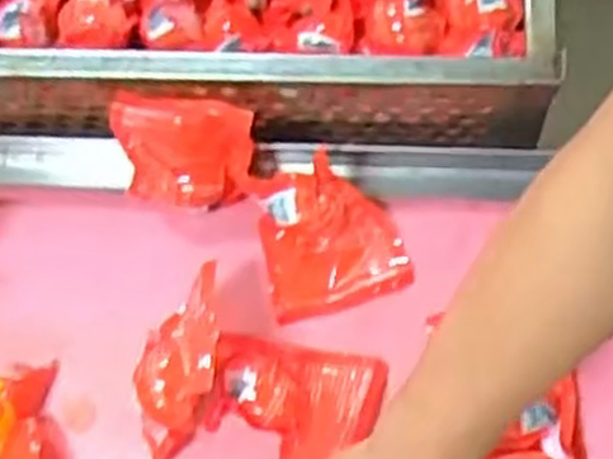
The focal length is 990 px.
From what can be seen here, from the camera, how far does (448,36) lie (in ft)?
2.370

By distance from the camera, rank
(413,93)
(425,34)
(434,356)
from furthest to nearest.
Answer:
1. (425,34)
2. (413,93)
3. (434,356)

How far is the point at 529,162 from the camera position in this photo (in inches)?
27.17

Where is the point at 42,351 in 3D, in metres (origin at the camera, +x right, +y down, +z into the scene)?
(-0.180, 0.084, 0.713)

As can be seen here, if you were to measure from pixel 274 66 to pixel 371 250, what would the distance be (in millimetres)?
147

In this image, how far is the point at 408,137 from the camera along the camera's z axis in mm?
721

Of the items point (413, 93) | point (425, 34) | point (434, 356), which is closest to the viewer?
point (434, 356)

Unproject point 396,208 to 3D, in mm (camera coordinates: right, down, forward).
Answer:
(63, -15, 691)

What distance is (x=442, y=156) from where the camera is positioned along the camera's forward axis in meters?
0.691

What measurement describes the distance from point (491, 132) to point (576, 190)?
32.2 centimetres

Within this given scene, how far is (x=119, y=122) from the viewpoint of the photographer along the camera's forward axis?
66.9cm

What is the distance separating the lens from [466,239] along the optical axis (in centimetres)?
68.8

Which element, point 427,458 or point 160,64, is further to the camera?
point 160,64

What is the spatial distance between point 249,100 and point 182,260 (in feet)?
0.421

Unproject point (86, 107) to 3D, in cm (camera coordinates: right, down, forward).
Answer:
(-15.3, -8.7, 71.3)

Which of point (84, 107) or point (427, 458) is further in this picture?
point (84, 107)

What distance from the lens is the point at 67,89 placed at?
67.8 cm

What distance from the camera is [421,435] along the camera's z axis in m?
0.497

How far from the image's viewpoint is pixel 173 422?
0.656 metres

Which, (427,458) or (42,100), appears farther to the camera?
(42,100)

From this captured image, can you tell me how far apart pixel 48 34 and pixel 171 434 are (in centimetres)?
31.4

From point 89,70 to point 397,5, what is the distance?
0.227 meters

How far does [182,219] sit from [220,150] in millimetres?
75
